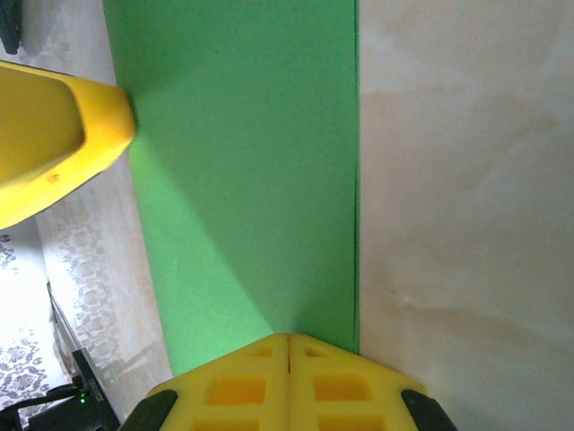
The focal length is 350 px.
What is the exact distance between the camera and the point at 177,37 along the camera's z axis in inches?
4.16

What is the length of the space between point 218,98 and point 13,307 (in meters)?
0.688

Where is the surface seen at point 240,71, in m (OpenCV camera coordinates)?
(-0.011, -0.036, 0.087)

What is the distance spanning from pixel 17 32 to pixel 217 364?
0.362 meters

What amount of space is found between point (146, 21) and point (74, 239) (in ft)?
0.872

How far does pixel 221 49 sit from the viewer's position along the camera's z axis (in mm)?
91

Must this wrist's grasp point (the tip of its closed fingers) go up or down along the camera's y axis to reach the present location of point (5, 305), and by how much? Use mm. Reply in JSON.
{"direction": "down", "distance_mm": 109}

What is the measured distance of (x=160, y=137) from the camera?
131 millimetres

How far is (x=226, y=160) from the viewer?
10.0 centimetres

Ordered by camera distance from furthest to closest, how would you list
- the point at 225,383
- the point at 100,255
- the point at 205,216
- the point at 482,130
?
the point at 100,255
the point at 205,216
the point at 225,383
the point at 482,130

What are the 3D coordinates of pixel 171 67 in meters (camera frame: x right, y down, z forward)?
(-0.037, -0.048, 0.112)

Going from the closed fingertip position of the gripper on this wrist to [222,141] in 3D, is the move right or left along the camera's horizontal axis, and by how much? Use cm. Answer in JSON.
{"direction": "left", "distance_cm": 1.9}

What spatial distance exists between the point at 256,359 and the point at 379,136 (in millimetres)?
52

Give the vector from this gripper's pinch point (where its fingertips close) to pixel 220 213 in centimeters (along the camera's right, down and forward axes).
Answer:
(-2.1, -3.7, 1.6)

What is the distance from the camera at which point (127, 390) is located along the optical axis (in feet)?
0.948

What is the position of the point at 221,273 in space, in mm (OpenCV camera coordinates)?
(-22, 18, 116)

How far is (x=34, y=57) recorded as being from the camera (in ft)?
0.932

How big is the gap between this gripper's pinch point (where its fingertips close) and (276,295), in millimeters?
15

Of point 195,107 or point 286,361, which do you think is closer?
point 286,361

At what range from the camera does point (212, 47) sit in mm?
93

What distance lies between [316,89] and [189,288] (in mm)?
97

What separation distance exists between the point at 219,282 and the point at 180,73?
6.8cm

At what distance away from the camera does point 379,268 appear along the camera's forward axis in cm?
6.9

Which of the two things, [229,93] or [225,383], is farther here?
[229,93]

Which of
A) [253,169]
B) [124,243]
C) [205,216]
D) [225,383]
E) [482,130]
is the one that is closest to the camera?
[482,130]

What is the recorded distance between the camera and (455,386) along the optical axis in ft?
0.204
